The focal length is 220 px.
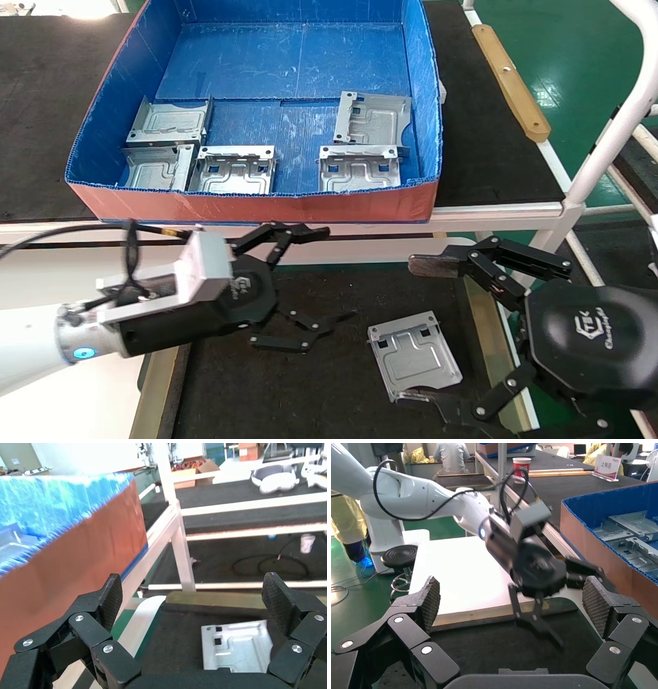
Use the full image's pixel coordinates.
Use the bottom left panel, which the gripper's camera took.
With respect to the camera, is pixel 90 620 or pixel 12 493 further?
pixel 12 493

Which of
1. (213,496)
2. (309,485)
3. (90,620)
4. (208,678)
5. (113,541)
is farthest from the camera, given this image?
(213,496)

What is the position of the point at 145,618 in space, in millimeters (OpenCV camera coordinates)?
(-42, 124, 526)

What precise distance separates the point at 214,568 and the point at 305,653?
4.025 ft

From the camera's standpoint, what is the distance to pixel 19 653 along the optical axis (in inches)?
3.45

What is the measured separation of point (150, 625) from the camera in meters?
0.470

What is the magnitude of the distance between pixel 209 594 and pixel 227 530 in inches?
18.94

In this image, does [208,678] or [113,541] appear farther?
[113,541]

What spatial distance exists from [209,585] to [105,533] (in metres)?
0.959

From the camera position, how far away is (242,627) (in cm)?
39.6

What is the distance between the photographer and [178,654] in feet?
1.274

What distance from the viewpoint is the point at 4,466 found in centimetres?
466.6

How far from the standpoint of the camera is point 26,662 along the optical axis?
83mm

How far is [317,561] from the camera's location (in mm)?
1114

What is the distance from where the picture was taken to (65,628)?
0.355 feet

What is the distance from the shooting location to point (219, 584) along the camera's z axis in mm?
1095

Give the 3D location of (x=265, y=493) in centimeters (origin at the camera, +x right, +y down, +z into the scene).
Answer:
(50.0, -35.6, 106.1)

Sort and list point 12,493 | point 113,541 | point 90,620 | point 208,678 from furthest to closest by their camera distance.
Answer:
point 12,493 → point 113,541 → point 90,620 → point 208,678

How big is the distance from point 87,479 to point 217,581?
98.4cm

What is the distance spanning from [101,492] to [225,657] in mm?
312

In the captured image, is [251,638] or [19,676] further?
[251,638]

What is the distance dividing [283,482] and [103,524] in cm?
108.8

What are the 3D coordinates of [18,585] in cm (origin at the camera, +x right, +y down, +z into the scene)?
(-8.0, 1.1, 12.8)
